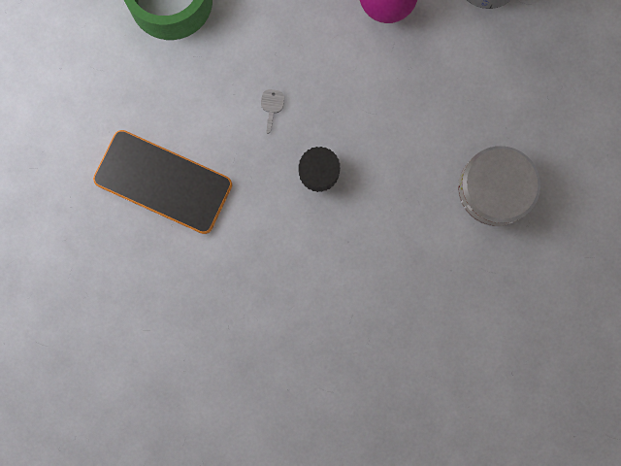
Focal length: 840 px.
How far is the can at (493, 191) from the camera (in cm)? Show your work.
Actual span ≈ 8.8 cm
Edges: (470, 215), (528, 157)
Span in the image = √((528 − 470)² + (215 − 157)²) = 82 px
Depth = focal length × actual span ÷ span in the image = 840 × 8.8 ÷ 82 = 90.1 cm
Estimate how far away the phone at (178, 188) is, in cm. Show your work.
Actual span ≈ 14.5 cm
Edges: (104, 155), (221, 208)
Span in the image = √((221 − 104)² + (208 − 155)²) = 128 px
Depth = focal length × actual span ÷ span in the image = 840 × 14.5 ÷ 128 = 95.2 cm
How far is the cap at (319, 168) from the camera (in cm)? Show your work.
Actual span ≈ 4.8 cm
Edges: (319, 147), (319, 190)
Span in the image = 190 − 147 = 43 px
Depth = focal length × actual span ÷ span in the image = 840 × 4.8 ÷ 43 = 93.8 cm
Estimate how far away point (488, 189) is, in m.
0.91
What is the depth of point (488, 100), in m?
0.95
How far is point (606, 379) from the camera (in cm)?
91.6
